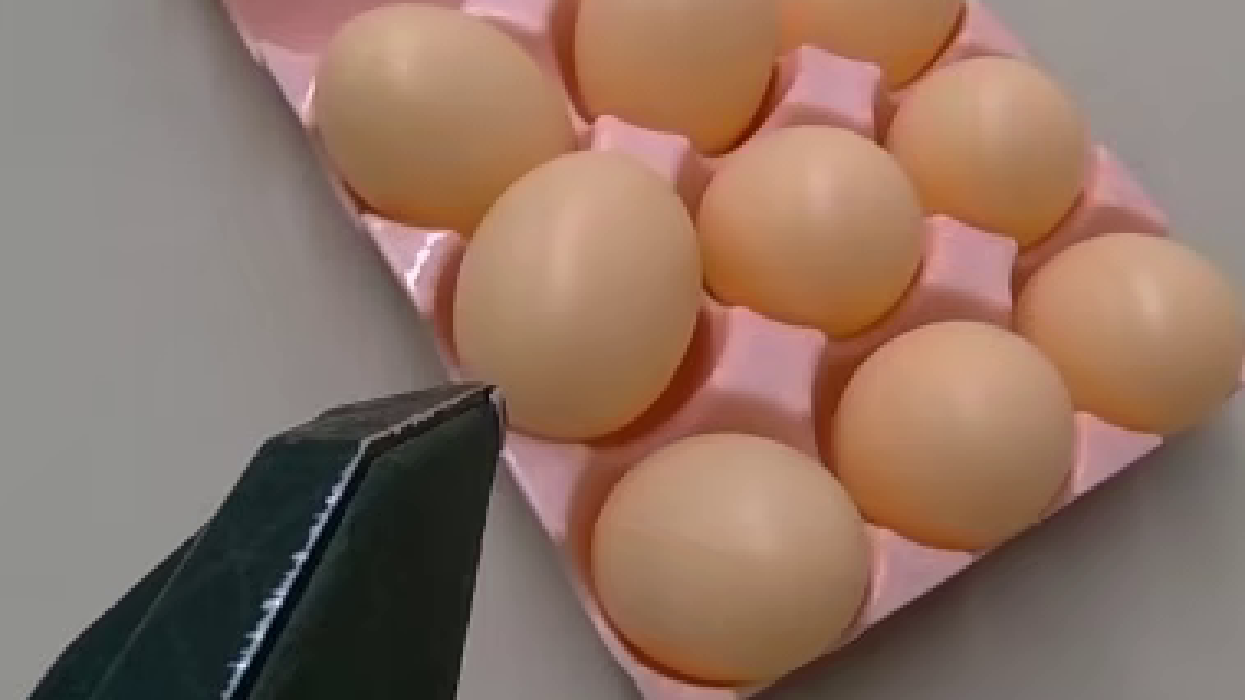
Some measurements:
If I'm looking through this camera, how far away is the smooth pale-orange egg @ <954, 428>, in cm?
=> about 20.8 cm
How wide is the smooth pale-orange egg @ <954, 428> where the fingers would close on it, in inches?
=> about 1.5 in
